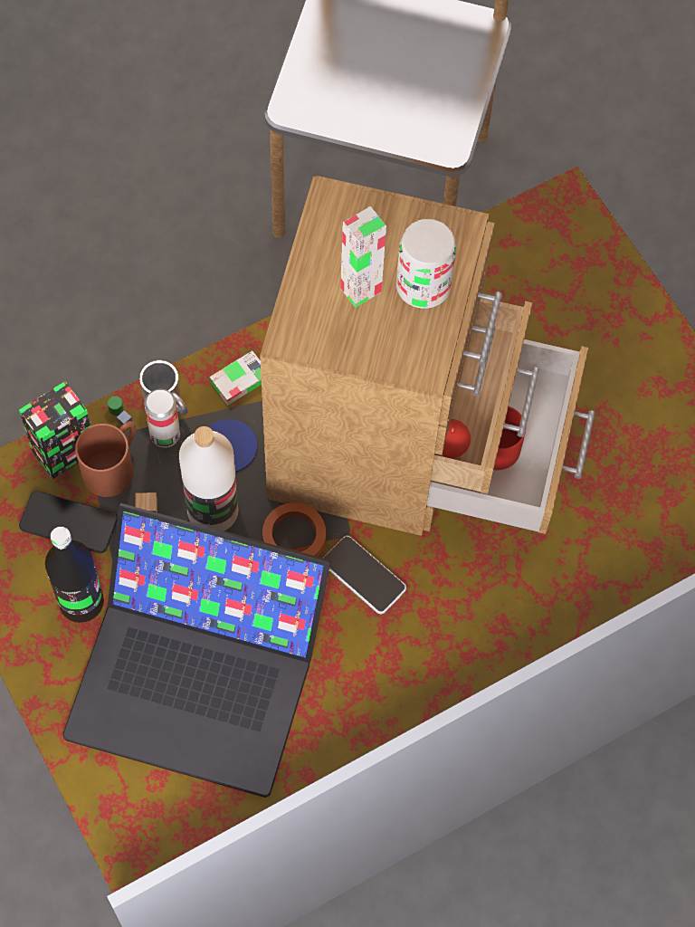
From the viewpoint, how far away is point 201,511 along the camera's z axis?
318.8 cm

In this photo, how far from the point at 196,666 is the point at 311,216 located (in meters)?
0.78

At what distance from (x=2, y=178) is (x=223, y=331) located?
65.0cm

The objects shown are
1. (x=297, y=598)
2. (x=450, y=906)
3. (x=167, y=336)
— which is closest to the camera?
(x=297, y=598)

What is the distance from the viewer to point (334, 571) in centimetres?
324.5

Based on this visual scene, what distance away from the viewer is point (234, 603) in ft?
10.30

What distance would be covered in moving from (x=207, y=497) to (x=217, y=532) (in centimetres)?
8.5

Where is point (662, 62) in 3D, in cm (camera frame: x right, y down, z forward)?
(75.2, -95.5, 456.3)

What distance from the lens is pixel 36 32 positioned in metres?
4.56

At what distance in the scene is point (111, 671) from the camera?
3.16m

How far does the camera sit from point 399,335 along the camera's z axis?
282.3cm

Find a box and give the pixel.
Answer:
(55, 428)

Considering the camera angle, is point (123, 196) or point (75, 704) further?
point (123, 196)

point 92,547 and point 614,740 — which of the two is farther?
point 614,740

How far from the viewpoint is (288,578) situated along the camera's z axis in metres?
3.08

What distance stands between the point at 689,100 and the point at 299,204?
96.5cm

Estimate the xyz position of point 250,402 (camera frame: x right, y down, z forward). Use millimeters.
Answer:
(-172, -108, 3378)

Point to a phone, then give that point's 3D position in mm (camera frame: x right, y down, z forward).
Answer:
(365, 575), at (30, 190, 3244)

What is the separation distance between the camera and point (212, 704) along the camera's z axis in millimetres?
3143
